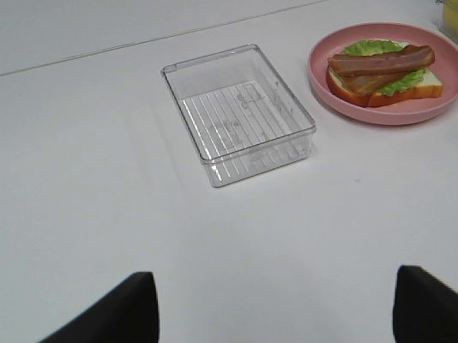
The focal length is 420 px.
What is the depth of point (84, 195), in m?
0.473
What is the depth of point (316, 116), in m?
0.550
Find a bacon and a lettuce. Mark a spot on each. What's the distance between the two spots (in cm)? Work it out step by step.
Bacon: pixel (414, 57), depth: about 55.4 cm
Lettuce: pixel (364, 47), depth: about 59.7 cm
Difference in the image plane: about 6.2 cm
Depth difference = 59.7 - 55.4 = 4.3 cm
Straight-line distance = sqrt(difference in the image plane^2 + depth difference^2) = sqrt(6.2^2 + 4.3^2) = 7.5 cm
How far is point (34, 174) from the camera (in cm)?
49.6
